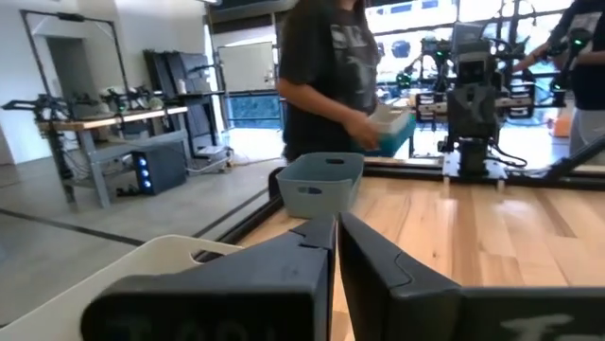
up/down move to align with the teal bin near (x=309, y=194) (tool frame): down by 16 centimeters
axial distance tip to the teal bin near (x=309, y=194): 40 centimeters
